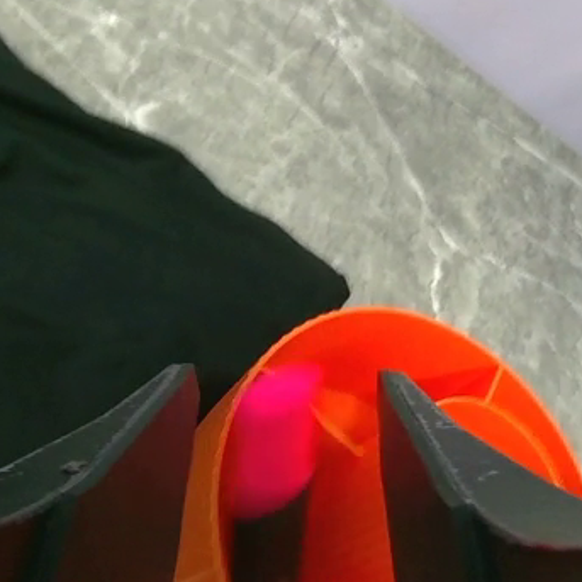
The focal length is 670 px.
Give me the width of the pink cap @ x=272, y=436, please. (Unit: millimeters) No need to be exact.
approx. 26 millimetres

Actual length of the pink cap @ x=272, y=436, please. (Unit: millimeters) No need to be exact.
approx. 42 millimetres

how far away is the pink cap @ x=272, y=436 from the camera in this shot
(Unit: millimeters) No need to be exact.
approx. 185 millimetres

